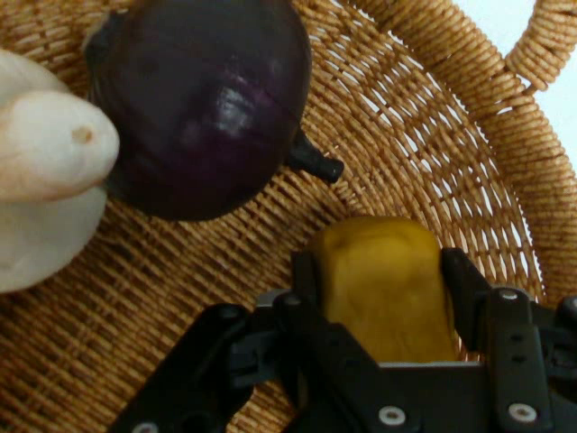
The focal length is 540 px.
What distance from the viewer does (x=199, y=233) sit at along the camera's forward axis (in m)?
0.209

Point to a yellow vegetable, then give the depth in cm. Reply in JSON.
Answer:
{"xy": [388, 284], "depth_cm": 17.3}

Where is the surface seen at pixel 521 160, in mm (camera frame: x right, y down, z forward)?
(88, -21, 208)

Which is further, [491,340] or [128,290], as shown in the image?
[128,290]

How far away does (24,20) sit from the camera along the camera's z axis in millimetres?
183

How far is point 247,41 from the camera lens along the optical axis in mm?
144

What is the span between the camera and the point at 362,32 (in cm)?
21.3

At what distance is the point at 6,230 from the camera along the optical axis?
0.464 ft

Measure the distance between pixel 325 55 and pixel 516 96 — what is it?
73mm

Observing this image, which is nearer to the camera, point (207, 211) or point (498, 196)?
point (207, 211)

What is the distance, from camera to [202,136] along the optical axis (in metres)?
0.141

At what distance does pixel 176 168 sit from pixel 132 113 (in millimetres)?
17

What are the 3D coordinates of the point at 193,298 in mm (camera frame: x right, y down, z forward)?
(-36, 31, 204)

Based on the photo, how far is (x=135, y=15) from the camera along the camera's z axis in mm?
147

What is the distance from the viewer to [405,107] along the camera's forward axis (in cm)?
22.3

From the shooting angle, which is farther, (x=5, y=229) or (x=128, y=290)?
(x=128, y=290)

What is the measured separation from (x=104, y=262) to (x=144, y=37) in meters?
0.089

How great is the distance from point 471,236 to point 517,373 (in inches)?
4.94
